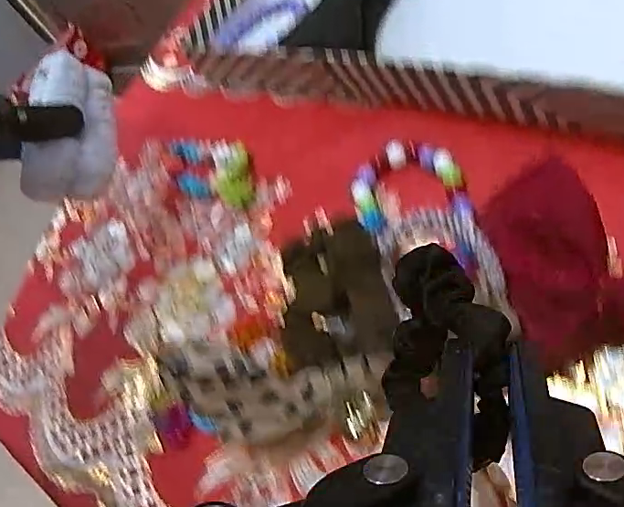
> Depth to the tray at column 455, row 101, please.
About 257 mm.
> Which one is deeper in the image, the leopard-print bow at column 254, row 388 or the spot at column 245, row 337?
The spot at column 245, row 337.
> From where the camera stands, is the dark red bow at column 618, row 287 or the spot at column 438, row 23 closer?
The dark red bow at column 618, row 287.
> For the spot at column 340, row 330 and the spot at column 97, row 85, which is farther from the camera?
The spot at column 97, row 85.
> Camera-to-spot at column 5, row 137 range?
About 243 mm.
